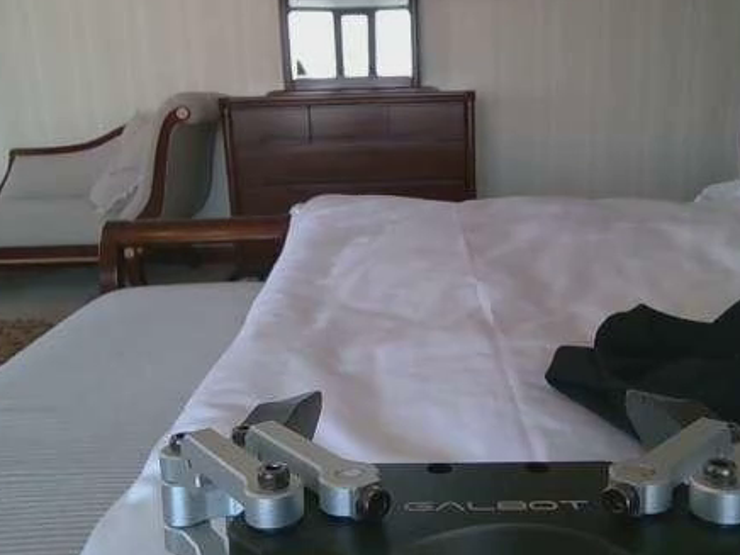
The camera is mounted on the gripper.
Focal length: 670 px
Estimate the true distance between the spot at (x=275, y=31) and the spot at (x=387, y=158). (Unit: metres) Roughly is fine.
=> 0.9 metres
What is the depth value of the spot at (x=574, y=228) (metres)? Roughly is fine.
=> 1.2 metres
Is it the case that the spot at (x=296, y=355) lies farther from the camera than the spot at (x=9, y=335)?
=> no
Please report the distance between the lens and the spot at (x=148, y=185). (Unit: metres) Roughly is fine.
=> 2.8 metres
